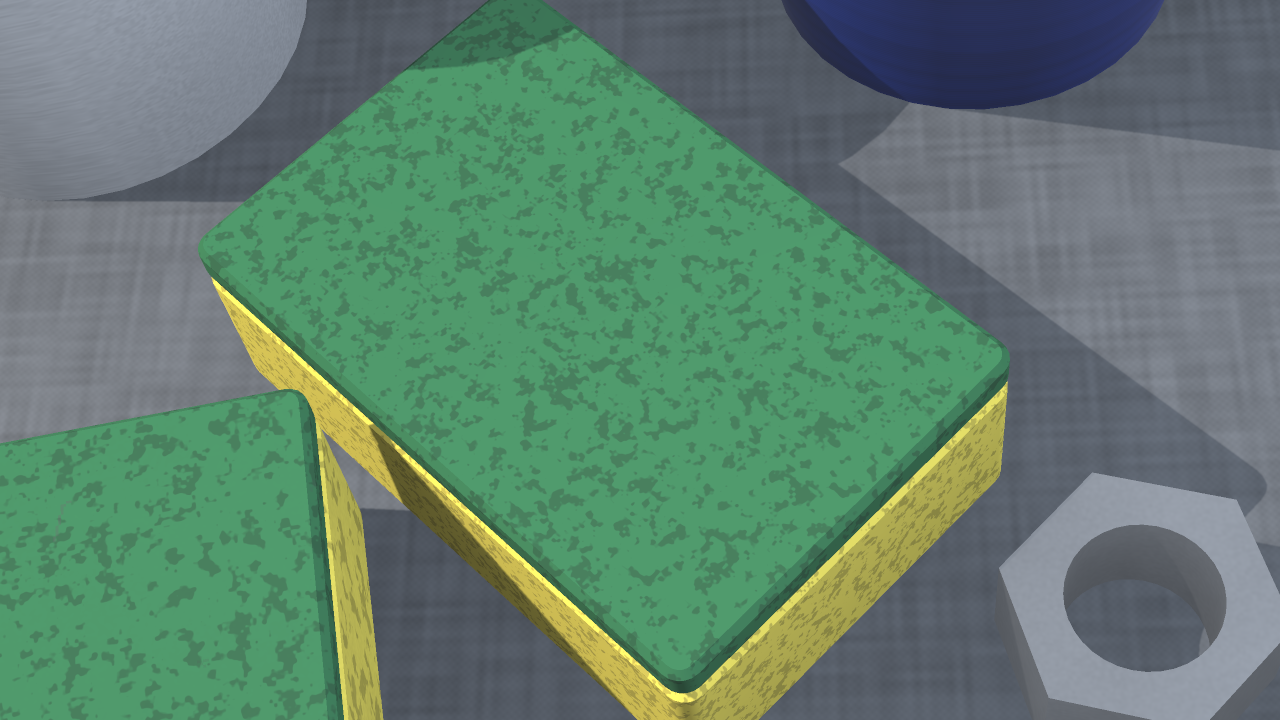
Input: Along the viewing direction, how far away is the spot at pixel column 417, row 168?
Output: 304 millimeters.
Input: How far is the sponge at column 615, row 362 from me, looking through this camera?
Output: 286 millimeters.
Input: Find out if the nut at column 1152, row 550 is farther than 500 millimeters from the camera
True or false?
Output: False.
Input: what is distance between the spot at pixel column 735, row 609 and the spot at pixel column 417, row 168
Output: 80 millimeters.
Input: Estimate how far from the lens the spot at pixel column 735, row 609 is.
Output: 267 millimeters.
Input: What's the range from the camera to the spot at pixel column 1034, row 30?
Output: 318 millimeters.
